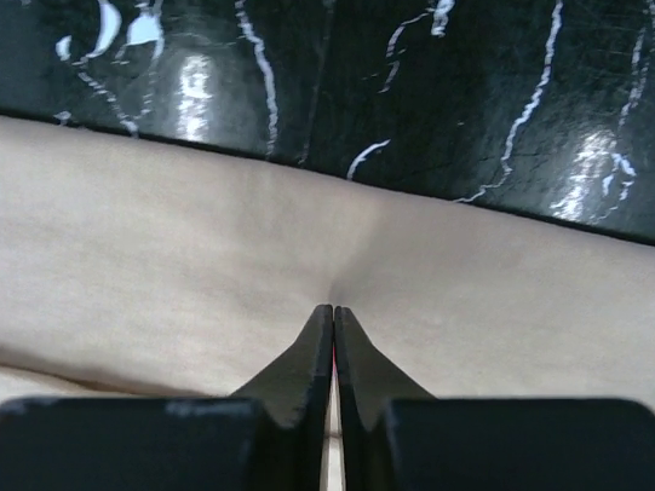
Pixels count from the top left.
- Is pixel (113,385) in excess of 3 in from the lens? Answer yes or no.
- Yes
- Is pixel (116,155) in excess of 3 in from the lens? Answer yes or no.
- Yes
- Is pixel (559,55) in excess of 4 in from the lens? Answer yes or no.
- Yes
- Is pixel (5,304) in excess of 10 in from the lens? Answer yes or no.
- No
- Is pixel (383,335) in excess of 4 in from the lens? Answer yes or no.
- Yes
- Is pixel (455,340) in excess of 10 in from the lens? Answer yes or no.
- No
